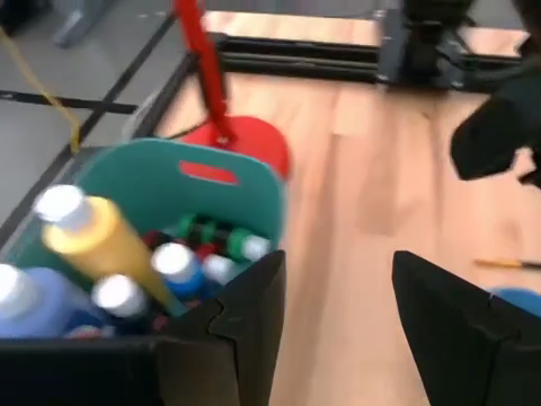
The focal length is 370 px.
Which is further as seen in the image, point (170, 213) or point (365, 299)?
point (170, 213)

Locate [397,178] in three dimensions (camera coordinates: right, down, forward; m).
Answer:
(0.158, -0.030, 0.442)

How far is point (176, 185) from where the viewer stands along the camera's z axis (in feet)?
1.26

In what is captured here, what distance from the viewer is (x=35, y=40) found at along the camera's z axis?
2382 millimetres

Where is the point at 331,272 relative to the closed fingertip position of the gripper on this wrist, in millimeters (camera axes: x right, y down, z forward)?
(44, 53, 273)

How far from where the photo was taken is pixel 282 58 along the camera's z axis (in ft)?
1.94

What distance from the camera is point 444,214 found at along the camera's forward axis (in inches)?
15.92

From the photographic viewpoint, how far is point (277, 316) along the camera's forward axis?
9.3cm

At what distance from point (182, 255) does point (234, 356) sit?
0.809ft

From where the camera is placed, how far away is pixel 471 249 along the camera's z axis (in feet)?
1.23

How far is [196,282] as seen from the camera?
314 millimetres

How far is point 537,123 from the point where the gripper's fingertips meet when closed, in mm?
94

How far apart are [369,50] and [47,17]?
269.8cm

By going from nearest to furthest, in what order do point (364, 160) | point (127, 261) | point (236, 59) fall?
point (127, 261)
point (364, 160)
point (236, 59)

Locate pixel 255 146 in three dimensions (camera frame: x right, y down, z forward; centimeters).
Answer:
(-1.8, -7.1, 46.0)

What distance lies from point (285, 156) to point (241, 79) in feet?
0.67

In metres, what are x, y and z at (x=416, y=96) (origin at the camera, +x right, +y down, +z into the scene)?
(0.218, -0.159, 0.526)

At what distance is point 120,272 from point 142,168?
0.11 m

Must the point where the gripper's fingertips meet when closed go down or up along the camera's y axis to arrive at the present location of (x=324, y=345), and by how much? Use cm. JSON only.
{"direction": "down", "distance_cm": 11.5}

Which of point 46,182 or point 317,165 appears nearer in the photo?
point 317,165

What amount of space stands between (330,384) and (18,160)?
1.94m

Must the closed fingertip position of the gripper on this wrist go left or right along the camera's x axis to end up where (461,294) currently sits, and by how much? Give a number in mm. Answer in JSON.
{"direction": "right", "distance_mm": 17}

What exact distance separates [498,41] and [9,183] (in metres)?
1.91

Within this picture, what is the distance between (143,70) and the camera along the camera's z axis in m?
2.12

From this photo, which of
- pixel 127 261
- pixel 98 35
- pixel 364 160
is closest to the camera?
pixel 127 261

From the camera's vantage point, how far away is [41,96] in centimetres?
205.6
